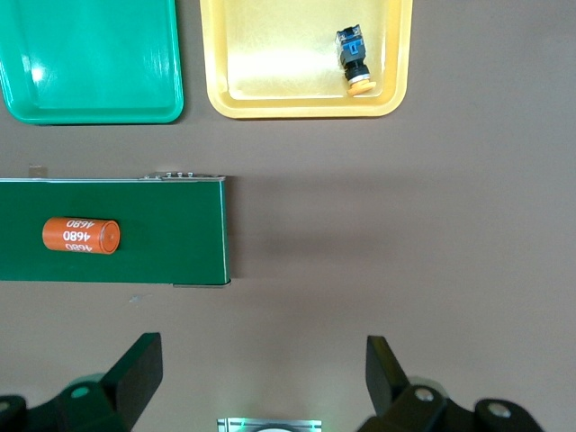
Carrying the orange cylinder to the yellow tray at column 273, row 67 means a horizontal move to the right in the frame.
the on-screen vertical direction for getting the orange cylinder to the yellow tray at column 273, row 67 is up
